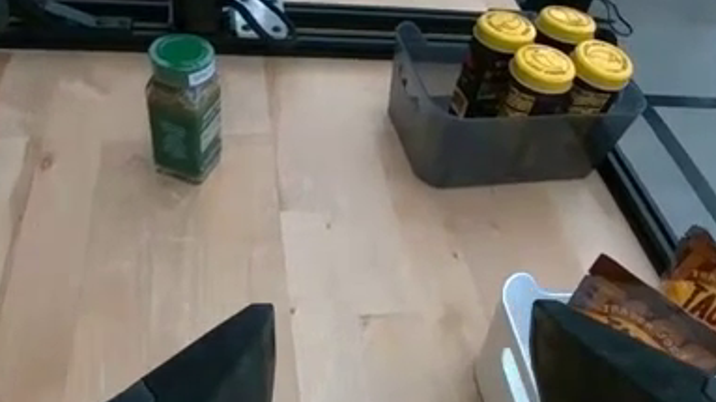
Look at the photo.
(1) Check this for me: is the green-lidded jar at (182, 86) narrower than 4 cm? (yes/no)
Solution: no
(2) To get to the packet at (614, 296) in this view, which way must the dark grey tray at (477, 152) slide, left or right?
Solution: right
(3) hey, in this photo is the green-lidded jar at (182, 86) on the left or right side of the packet at (614, 296)?
Solution: left
